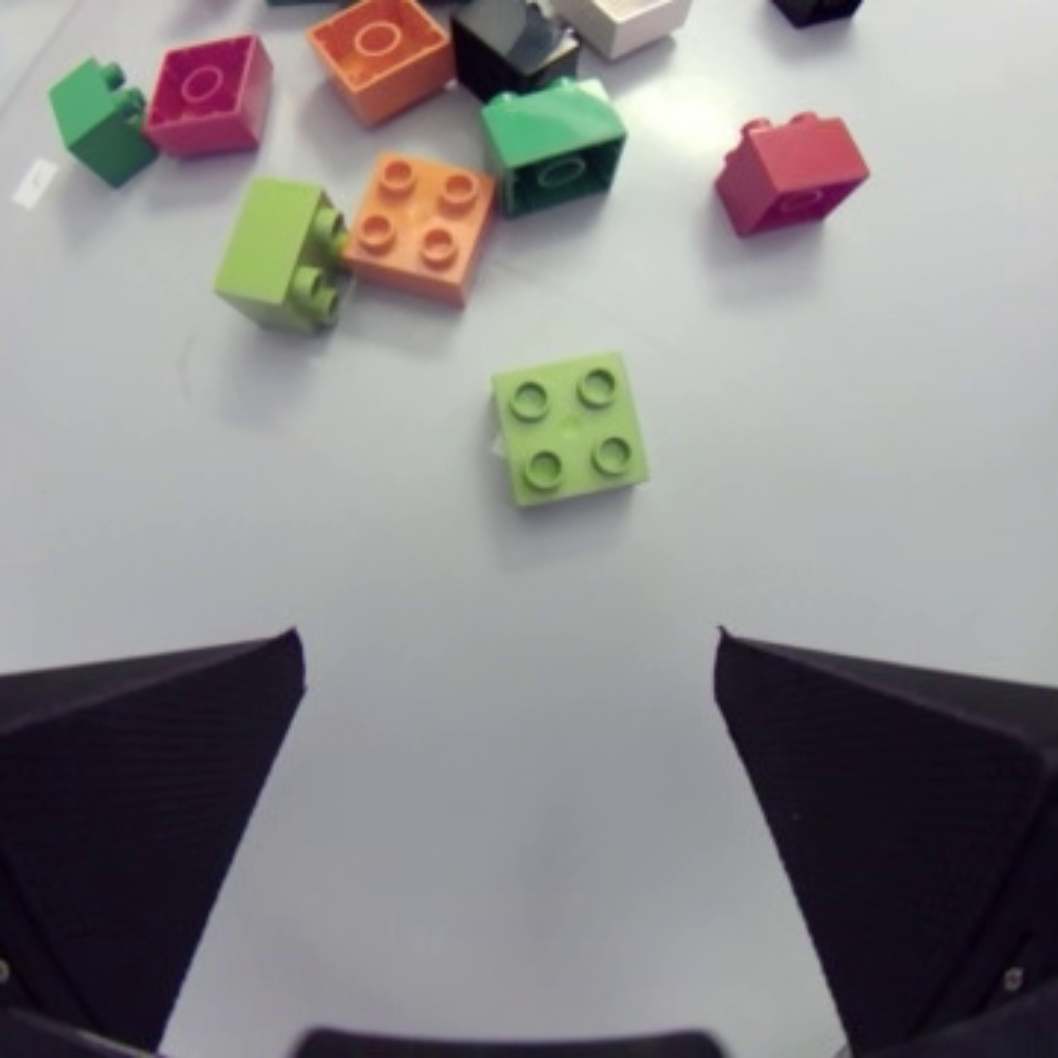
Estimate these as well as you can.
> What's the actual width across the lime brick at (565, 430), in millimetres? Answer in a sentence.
For the lime brick at (565, 430), the width is 33 mm.
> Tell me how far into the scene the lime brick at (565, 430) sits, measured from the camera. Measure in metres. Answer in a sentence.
Looking through the camera, the lime brick at (565, 430) is about 0.15 m away.
